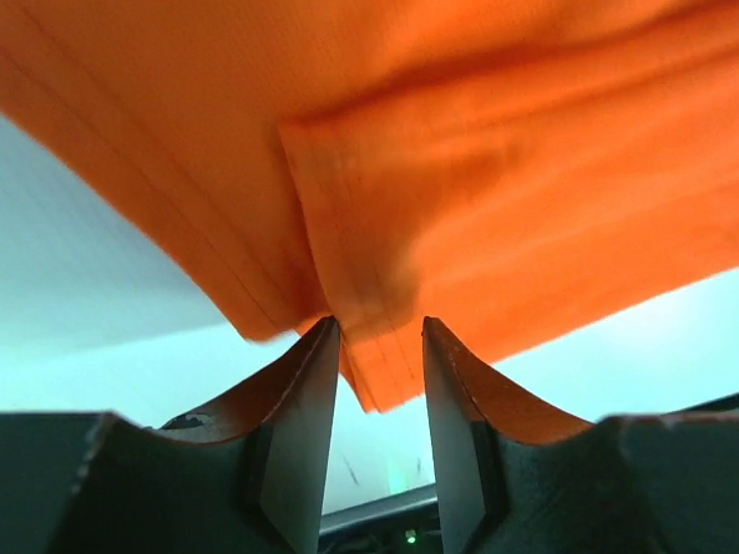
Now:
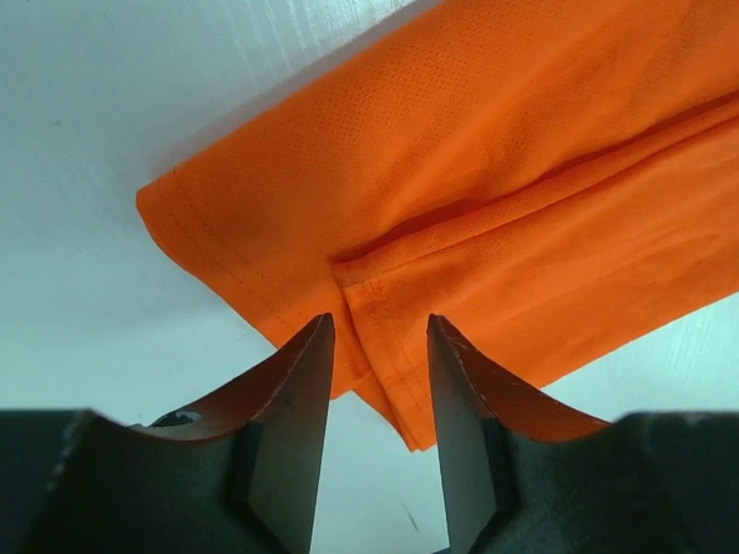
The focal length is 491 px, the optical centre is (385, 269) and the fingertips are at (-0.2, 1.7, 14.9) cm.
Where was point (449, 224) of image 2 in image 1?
[493, 78]
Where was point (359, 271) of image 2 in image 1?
[327, 143]
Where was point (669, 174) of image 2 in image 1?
out of view
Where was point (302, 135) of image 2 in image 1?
out of view
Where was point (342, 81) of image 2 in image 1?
out of view
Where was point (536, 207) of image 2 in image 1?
[638, 71]
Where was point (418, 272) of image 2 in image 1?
[427, 157]
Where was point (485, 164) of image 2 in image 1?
out of view
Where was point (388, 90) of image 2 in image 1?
out of view
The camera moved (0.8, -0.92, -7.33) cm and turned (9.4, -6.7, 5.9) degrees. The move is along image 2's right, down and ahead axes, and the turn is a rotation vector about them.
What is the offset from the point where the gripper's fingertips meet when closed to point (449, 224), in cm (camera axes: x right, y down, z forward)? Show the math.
Same point in image 1: (493, 78)
Lens distortion: small
Corrected for the turn = (493, 78) rotated by (-9.4, 6.7, -5.9) degrees = (532, 149)
Parallax in x = 532 - 449 = 83 px
Pixels from centre = 532 - 385 = 147 px
Depth = (focal length × move right - pixels from centre × move ahead) / parallax = (491 × 0.8 - 147 × (-7.33)) / 83 = (392.8 - (-1077.51)) / 83 = 1470.31 / 83 = 17.7 cm
Right of the camera = (x - centre x) × depth / focal length = (449 - 385) × 17.7 / 491 = 2.3 cm
Down from the camera = (y - centre y) × depth / focal length = (224 - 269) × 17.7 / 491 = -1.6 cm
From the fingertips = (right, down, depth) - fingertips = (2.3, -1.6, 17.7) - (-0.2, 1.7, 14.9) = (2.5, -3.3, 2.8) cm
Between the fingers? no
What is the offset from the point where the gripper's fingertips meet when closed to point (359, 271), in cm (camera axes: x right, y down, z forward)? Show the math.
Same point in image 1: (327, 143)
Lens distortion: small
Corrected for the turn = (327, 143) rotated by (-9.4, 6.7, -5.9) degrees = (377, 230)
Parallax in y = 230 - 271 = -41 px
Pixels from centre = 230 - 269 = -39 px
Depth = (focal length × move down - pixels from centre × move ahead) / parallax = (491 × (-0.92) - (-39) × (-7.33)) / (-41) = (-451.72 - 285.87) / (-41) = -737.59 / (-41) = 18.0 cm
Right of the camera = (x - centre x) × depth / focal length = (359 - 385) × 18.0 / 491 = -1.0 cm
Down from the camera = (y - centre y) × depth / focal length = (271 - 269) × 18.0 / 491 = 0.1 cm
From the fingertips = (right, down, depth) - fingertips = (-1.0, 0.1, 18.0) - (-0.2, 1.7, 14.9) = (-0.8, -1.6, 3.1) cm
Between the fingers? no
